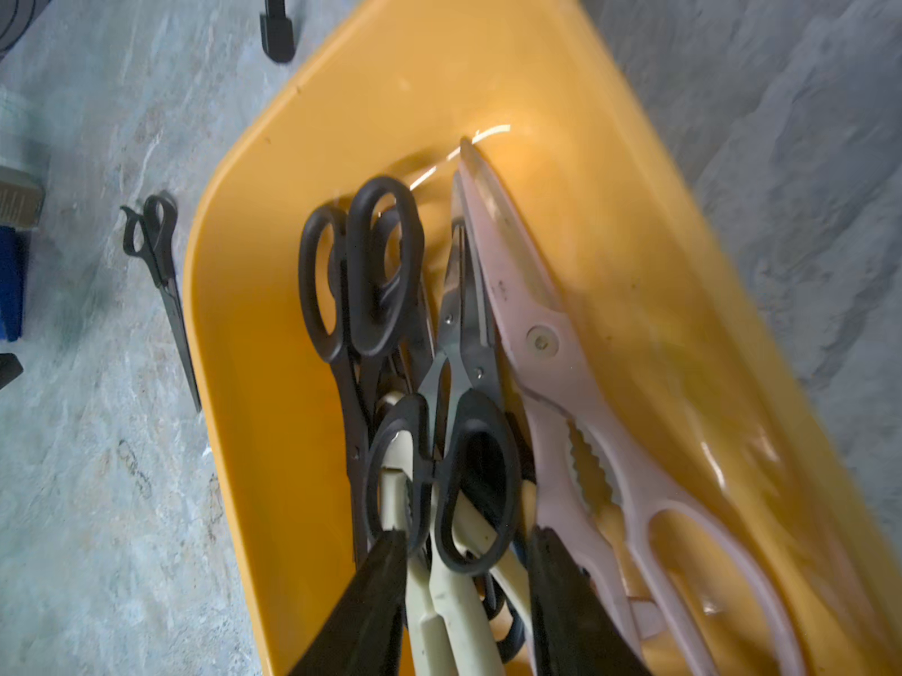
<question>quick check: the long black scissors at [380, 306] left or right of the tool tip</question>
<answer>left</answer>
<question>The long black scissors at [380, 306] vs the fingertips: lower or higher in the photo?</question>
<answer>The long black scissors at [380, 306] is higher in the photo.</answer>
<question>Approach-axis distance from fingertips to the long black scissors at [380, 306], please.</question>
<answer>77 mm along the approach axis.</answer>
